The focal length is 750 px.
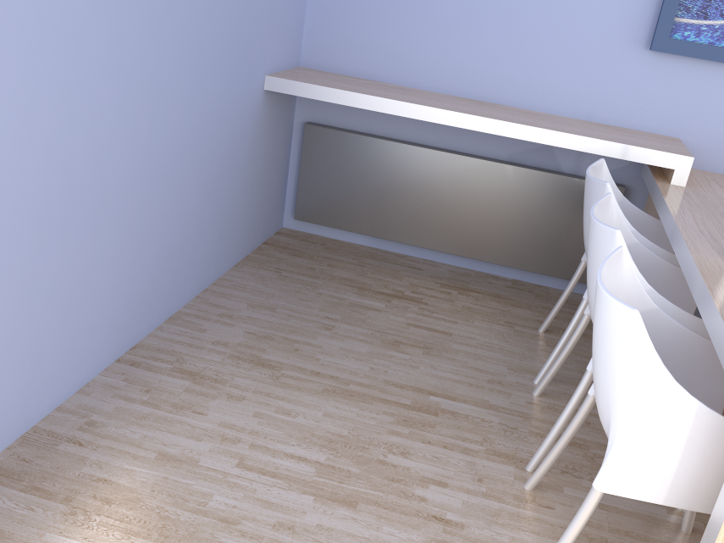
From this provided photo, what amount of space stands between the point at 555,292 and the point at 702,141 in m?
0.96

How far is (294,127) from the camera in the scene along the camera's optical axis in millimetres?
3830

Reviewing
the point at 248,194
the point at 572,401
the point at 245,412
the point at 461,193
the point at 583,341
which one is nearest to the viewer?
the point at 572,401

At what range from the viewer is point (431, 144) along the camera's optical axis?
368cm

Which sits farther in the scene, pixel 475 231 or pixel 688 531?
pixel 475 231

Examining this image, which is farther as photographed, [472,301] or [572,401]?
[472,301]

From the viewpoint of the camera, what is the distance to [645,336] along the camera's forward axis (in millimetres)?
1497

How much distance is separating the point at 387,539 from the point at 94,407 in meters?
0.98

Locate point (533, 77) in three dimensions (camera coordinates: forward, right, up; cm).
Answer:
(346, 79, 90)

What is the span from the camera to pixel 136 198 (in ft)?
8.03

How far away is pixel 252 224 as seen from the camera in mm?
3567

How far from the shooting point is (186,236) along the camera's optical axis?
9.45 feet

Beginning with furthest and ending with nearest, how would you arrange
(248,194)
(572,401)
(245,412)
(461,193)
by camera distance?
(461,193)
(248,194)
(245,412)
(572,401)

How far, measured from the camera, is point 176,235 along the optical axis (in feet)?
9.16

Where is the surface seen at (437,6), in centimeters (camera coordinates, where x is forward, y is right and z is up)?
(346, 35, 122)

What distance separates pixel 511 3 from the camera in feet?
11.1

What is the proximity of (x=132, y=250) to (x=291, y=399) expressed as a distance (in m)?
0.72

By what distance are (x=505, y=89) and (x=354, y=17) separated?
79 cm

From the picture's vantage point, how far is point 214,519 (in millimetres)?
1910

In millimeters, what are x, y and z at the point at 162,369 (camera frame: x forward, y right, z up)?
(2538, -671, -330)

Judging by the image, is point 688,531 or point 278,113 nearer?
point 688,531

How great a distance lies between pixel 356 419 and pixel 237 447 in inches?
16.2

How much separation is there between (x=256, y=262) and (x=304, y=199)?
19.9 inches
